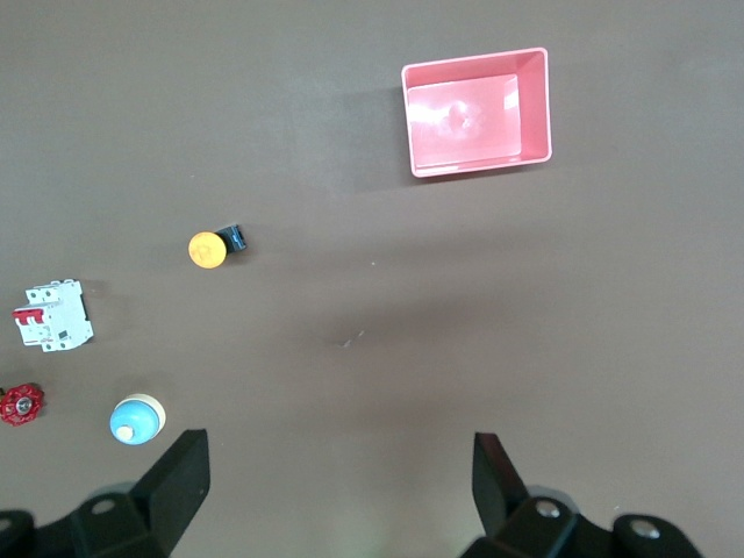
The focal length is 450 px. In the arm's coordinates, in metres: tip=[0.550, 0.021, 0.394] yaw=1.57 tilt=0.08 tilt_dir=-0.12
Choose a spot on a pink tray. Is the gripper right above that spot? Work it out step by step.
Pink tray: pixel (477, 109)
Going straight down, the gripper lands at: (365, 264)
Gap right in the picture ≈ 0.130 m
Gap up in the picture ≈ 0.179 m
Picture right, in the arm's axes = (cos(yaw), sin(yaw)) = (cos(1.57), sin(1.57)) = (0.001, 1.000)
Picture up, in the arm's axes = (-sin(yaw), cos(yaw)) = (-1.000, 0.001)
Move = gap right × picture right + gap up × picture up = 0.130 × (0.001, 1.000) + 0.179 × (-1.000, 0.001) = (-0.179, 0.130) m
New position = tip + move = (0.550, 0.021) + (-0.179, 0.130) = (0.371, 0.151) m
Distance to move = √((-0.179)² + 0.130²) = 0.221 m
Lined up (within 0.02 m)? 0.221 ≥ 0.02, so no
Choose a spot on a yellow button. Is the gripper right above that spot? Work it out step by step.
Yellow button: pixel (207, 250)
Going straight down, the gripper lands at: (365, 264)
Gap right in the picture ≈ -0.165 m
Gap up in the picture ≈ 0.030 m
Picture right, in the arm's axes = (cos(yaw), sin(yaw)) = (cos(1.57), sin(1.57)) = (0.001, 1.000)
Picture up, in the arm's axes = (-sin(yaw), cos(yaw)) = (-1.000, 0.001)
Move = gap right × picture right + gap up × picture up = -0.165 × (0.001, 1.000) + 0.030 × (-1.000, 0.001) = (-0.030, -0.165) m
New position = tip + move = (0.550, 0.021) + (-0.030, -0.165) = (0.520, -0.144) m
Distance to move = √((-0.030)² + (-0.165)²) = 0.168 m
Lined up (within 0.02 m)? 0.168 ≥ 0.02, so no
